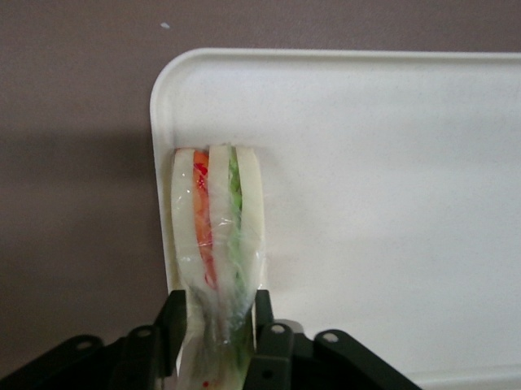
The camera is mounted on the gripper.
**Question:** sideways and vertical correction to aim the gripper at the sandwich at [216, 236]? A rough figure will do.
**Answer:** left 0.01 m, up 0.04 m

